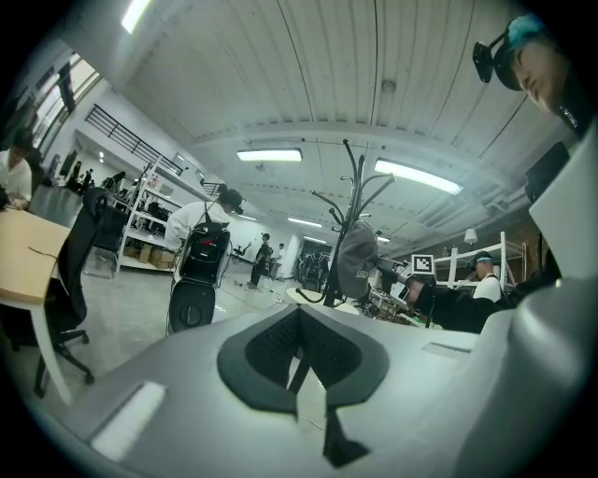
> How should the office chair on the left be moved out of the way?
Roll it slowly on its casters.
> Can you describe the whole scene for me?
This is a wide fisheye view of a large indoor workspace with long ceiling lights and several people in it. There is a table and a dark office chair on the left, white shelving behind them, and a dark rack with curved hooks near the middle. A person wearing headgear is at the upper right.
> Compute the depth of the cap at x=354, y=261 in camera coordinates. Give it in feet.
1.4
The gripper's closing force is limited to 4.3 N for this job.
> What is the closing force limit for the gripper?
The closing force limit is 4.3 N.
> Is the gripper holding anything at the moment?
No, the gripper does not appear to be holding anything.
